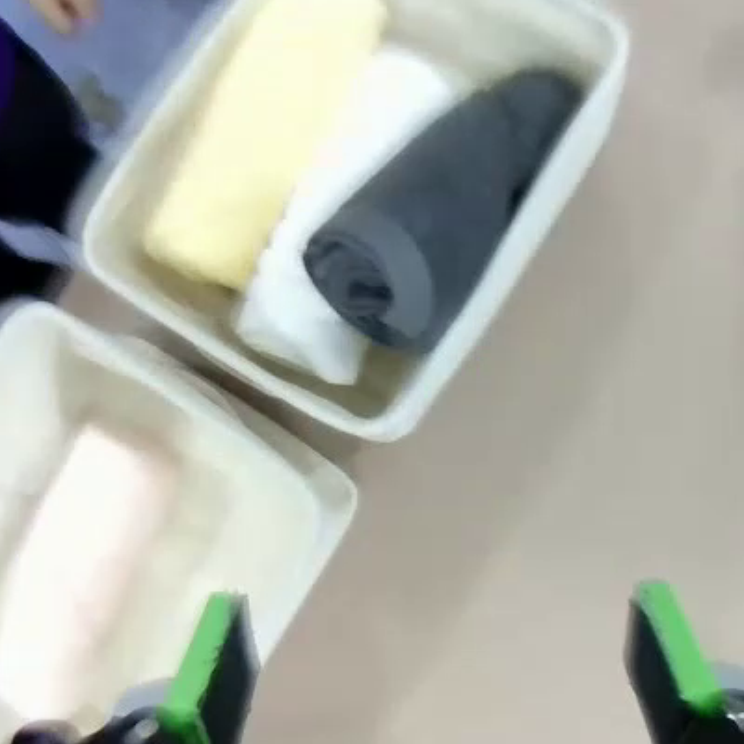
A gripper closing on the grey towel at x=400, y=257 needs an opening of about 69 mm.
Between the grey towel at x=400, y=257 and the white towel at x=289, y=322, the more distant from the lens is the white towel.
